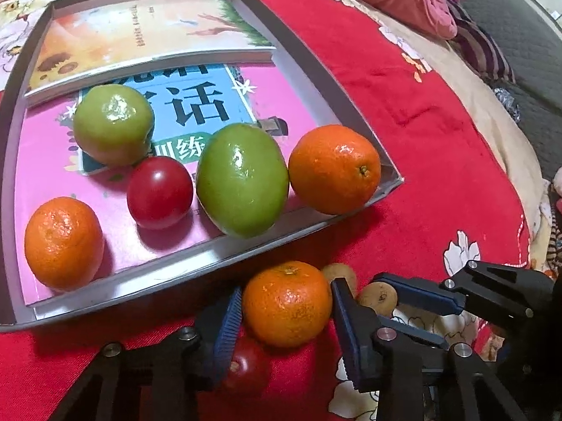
If we keep only the pixel columns to the left of the larger orange at x=289, y=298's center, is the red tomato at x=160, y=190's center kept?
yes
If the larger orange at x=289, y=298 is struck on the side facing away from the red tomato at x=160, y=190, which way does it get knocked from the camera's view, right or left?
left
